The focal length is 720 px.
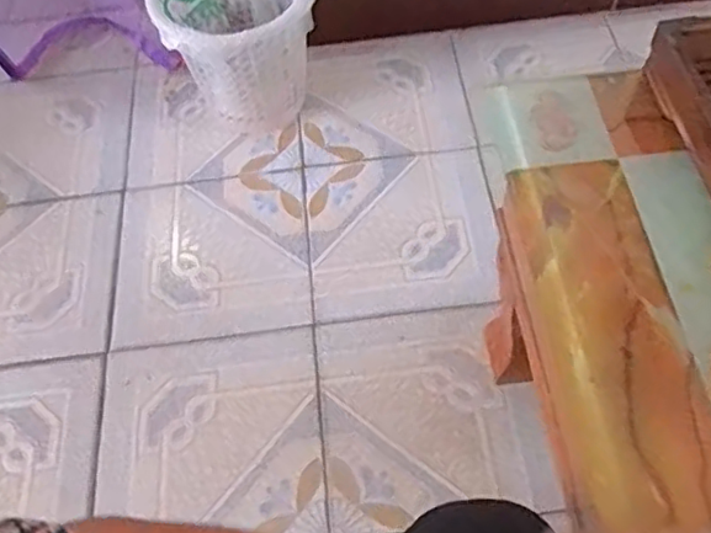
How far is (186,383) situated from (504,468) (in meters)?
0.449

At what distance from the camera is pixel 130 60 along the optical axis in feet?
4.257

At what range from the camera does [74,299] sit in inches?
42.73

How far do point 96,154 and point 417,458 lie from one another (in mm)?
741

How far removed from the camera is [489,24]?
4.374 feet

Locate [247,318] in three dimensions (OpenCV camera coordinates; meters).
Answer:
(-0.158, 0.075, 1.064)

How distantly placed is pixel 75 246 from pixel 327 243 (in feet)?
1.277

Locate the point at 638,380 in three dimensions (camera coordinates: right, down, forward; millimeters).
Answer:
(197, 79, 492)

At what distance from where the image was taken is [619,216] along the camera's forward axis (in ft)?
1.844

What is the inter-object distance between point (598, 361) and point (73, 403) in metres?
0.757

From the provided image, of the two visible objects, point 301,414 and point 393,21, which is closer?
point 301,414

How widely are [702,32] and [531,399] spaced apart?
525mm

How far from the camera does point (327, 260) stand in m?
1.111

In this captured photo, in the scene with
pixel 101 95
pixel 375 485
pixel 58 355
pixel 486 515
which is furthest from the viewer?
pixel 101 95

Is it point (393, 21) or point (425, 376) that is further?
point (393, 21)

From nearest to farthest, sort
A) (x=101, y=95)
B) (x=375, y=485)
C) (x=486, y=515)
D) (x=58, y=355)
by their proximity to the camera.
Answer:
(x=486, y=515) → (x=375, y=485) → (x=58, y=355) → (x=101, y=95)

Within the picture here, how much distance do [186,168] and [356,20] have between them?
1.310 feet

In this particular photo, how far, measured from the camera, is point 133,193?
1182 millimetres

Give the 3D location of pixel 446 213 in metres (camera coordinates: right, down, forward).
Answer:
(0.146, -0.085, 1.129)

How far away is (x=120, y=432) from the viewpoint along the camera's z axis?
0.983 meters

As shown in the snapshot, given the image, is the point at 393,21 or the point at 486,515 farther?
the point at 393,21

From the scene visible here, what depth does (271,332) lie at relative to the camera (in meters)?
1.050

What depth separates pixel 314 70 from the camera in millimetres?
1276
